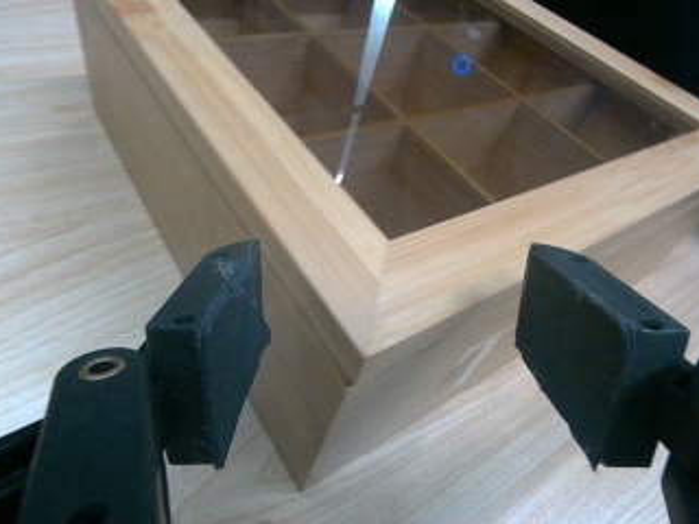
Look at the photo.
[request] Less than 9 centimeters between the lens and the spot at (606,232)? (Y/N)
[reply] N
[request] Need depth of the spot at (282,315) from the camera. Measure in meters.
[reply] ~0.105 meters
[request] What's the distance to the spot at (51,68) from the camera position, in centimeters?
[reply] ~27.7 centimeters
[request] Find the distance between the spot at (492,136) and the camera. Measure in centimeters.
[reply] ~21.9 centimeters
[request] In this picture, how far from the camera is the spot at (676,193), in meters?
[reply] ~0.156 meters
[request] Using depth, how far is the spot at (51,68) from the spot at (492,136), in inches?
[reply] ~10.1 inches
